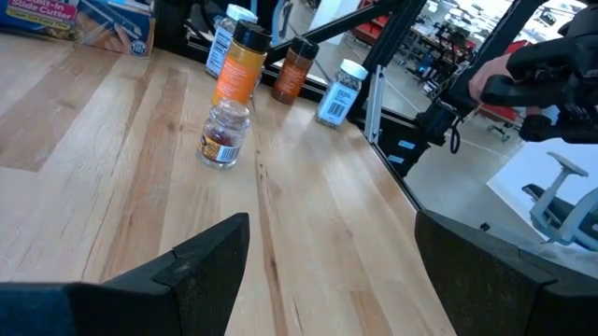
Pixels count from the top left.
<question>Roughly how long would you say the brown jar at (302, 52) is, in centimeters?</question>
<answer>Approx. 10.7 cm.</answer>
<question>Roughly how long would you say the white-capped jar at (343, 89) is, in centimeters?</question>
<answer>Approx. 10.9 cm.</answer>
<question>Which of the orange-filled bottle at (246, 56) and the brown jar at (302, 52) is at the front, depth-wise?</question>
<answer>The orange-filled bottle.</answer>
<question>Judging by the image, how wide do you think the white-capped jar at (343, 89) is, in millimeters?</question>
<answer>Approx. 47 mm.</answer>
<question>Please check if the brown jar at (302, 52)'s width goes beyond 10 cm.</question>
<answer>No.</answer>
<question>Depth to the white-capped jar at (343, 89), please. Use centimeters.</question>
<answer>Approx. 48.0 cm.</answer>
